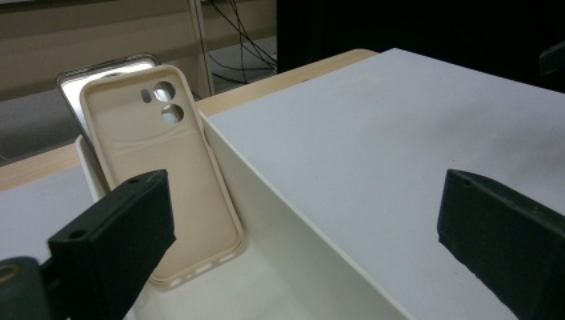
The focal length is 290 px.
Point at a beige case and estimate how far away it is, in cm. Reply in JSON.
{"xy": [141, 143], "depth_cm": 24.2}
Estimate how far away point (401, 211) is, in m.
0.291
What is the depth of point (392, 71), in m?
0.563
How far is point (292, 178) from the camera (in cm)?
33.1
